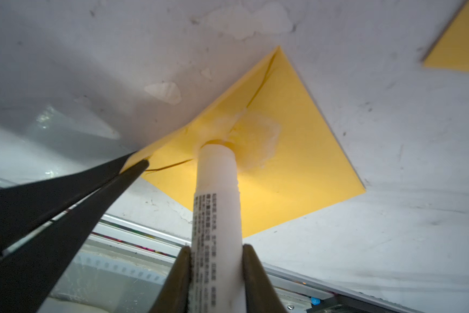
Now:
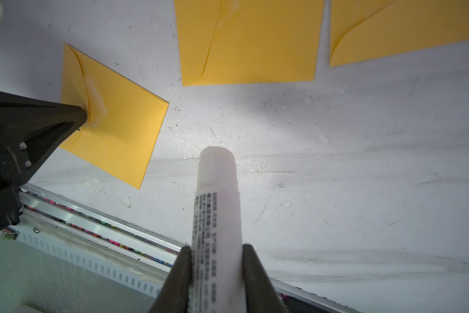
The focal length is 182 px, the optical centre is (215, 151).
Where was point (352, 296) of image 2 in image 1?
[409, 299]
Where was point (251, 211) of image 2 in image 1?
[369, 241]
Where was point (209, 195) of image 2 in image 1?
moved
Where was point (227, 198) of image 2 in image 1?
moved
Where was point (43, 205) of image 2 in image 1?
hidden
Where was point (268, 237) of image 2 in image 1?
[367, 261]
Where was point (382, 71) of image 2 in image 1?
out of view
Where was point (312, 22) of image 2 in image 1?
out of view
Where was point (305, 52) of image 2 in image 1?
out of view
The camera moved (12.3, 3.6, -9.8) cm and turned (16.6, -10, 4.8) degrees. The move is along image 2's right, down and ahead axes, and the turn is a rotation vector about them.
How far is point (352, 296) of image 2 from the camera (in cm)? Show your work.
In image 1: (409, 299)
Lens distortion: small, but non-square pixels can throw off triangulation
Estimated depth ≈ 22.6 cm
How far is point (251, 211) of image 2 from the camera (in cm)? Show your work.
In image 1: (369, 241)
Lens distortion: small, but non-square pixels can throw off triangulation
Estimated depth ≈ 20.5 cm
